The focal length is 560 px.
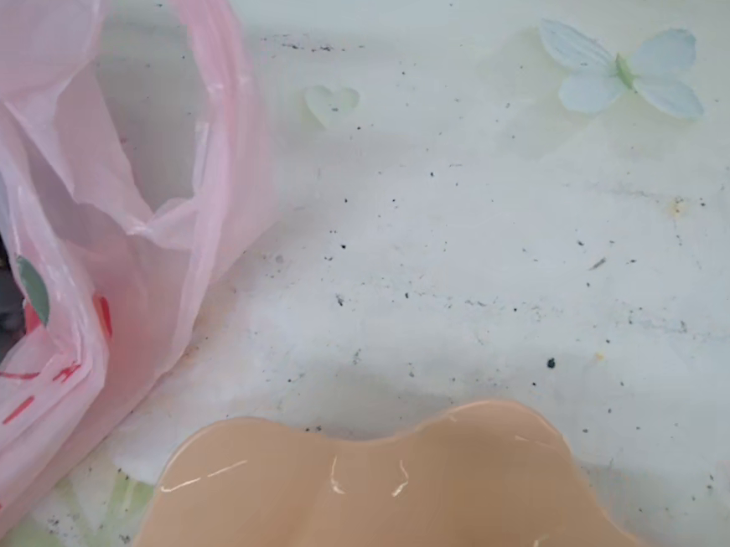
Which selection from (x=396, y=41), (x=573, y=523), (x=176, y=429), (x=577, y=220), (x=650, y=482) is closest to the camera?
(x=573, y=523)

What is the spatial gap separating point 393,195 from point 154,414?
0.159m

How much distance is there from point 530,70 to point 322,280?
0.636 ft

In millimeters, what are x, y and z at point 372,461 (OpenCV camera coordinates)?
(3, 60, 189)

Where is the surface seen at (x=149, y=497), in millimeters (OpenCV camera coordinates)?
(-90, 89, 238)

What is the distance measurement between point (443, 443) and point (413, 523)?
30 millimetres

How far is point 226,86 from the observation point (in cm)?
19.6

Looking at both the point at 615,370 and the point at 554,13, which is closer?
the point at 615,370

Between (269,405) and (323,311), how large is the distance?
50mm

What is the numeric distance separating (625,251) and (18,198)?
0.271 metres

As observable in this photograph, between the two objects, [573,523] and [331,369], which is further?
[331,369]

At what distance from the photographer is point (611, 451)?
0.236 meters

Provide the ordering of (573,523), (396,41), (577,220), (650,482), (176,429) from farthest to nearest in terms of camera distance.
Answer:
(396,41)
(577,220)
(176,429)
(650,482)
(573,523)

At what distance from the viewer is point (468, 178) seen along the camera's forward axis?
0.319 metres

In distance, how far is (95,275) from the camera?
0.224 meters

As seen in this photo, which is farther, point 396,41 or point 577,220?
point 396,41

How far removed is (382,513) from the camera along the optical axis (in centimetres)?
19.0

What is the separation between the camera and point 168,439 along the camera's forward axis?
0.823ft

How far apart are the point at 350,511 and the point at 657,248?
0.207m

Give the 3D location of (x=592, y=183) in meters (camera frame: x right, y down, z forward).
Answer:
(0.129, -0.047, 0.314)

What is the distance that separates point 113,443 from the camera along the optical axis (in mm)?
252

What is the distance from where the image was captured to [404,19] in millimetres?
395

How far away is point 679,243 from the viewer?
0.289m
